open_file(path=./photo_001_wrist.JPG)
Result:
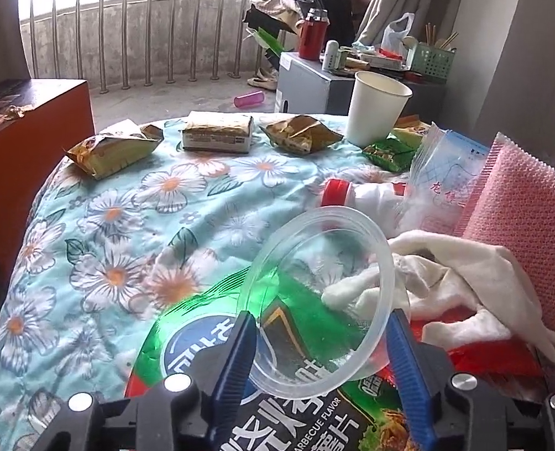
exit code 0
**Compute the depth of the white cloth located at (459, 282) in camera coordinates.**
Looks like 166 millimeters.

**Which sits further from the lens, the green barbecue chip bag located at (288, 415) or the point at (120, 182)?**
The more distant is the point at (120, 182).

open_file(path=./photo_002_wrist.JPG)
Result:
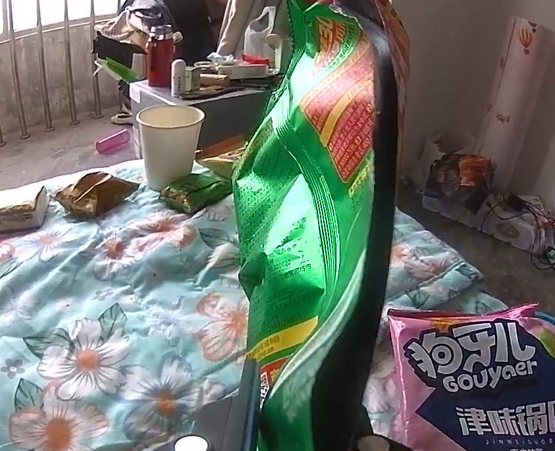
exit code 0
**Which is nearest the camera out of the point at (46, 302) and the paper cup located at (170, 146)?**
The closer one is the point at (46, 302).

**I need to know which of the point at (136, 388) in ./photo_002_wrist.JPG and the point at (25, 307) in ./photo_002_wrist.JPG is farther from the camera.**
Probably the point at (25, 307) in ./photo_002_wrist.JPG.

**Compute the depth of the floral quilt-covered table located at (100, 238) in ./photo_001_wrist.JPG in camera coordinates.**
I'd estimate 248 millimeters.

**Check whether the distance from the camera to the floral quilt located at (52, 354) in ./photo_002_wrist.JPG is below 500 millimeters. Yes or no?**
Yes

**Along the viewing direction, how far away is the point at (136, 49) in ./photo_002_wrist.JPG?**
Its depth is about 1559 millimeters.

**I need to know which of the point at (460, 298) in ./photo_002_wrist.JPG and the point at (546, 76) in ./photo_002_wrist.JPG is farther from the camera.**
I think the point at (546, 76) in ./photo_002_wrist.JPG.

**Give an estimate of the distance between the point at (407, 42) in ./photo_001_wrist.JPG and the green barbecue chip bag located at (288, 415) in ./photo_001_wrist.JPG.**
roughly 1334 millimeters

